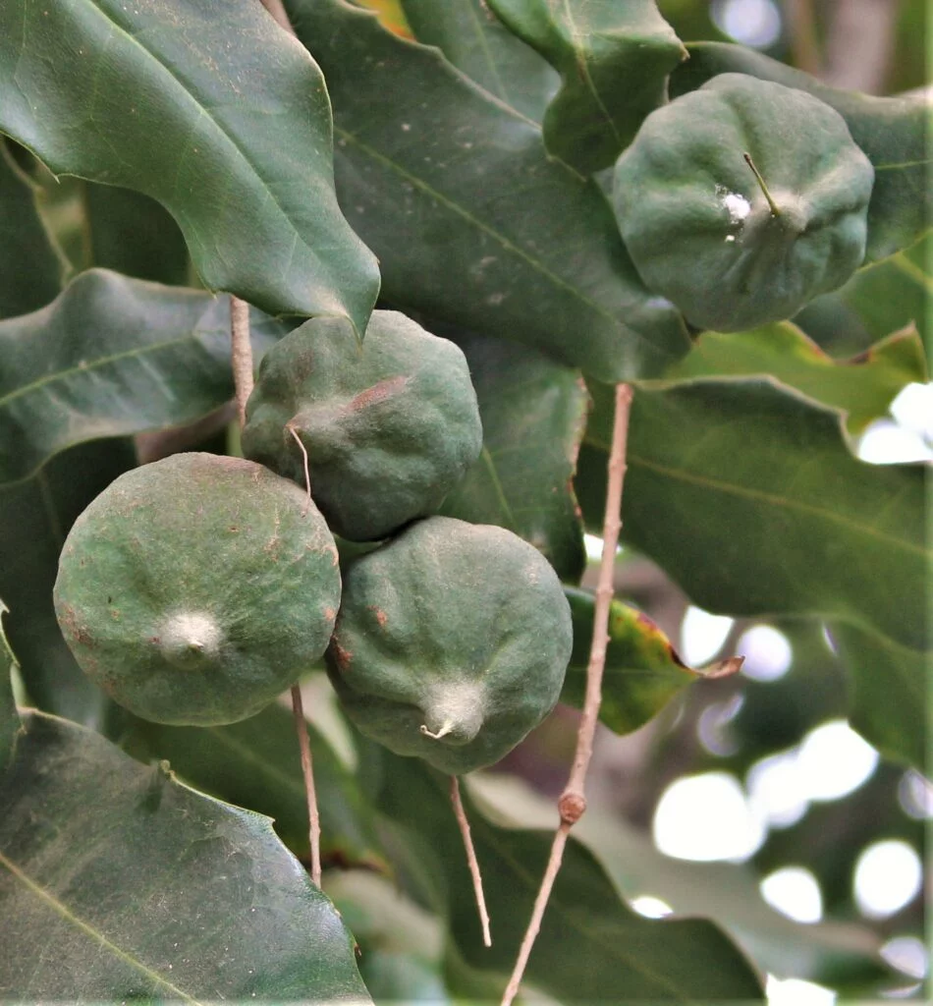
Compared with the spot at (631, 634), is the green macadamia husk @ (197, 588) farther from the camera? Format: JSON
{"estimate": false}

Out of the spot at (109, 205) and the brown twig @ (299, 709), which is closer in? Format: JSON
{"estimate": "brown twig @ (299, 709)"}

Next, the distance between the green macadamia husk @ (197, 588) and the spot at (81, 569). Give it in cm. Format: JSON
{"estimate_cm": 1.4}

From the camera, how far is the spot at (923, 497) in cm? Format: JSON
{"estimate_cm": 29.6}

